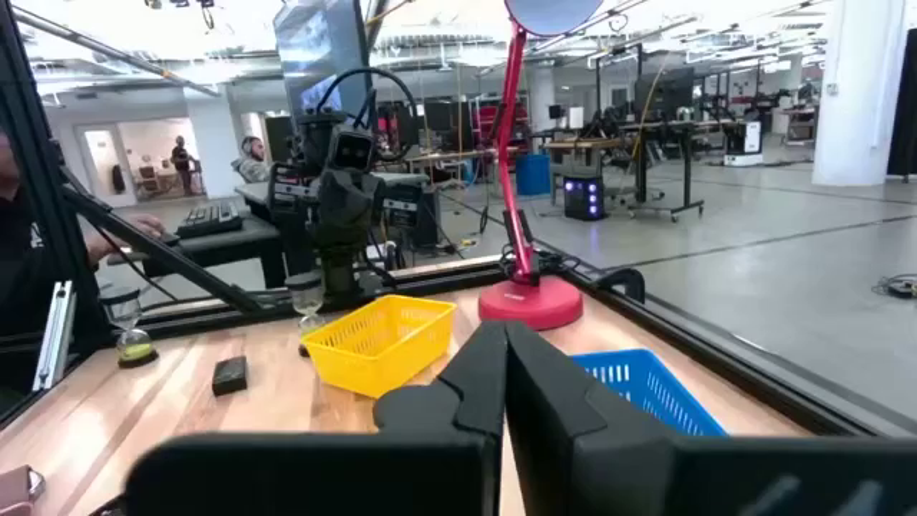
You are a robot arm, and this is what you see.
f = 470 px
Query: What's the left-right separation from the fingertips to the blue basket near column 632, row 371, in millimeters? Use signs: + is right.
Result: +141
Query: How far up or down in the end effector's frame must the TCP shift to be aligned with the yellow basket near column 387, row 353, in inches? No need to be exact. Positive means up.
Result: -7
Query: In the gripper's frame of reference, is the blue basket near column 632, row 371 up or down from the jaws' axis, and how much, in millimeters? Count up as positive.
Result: -178
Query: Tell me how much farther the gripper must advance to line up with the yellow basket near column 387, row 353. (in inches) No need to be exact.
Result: 12
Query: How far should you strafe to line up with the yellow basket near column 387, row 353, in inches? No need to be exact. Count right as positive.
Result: -3
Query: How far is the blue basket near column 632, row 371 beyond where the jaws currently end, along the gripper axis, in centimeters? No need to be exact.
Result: 25
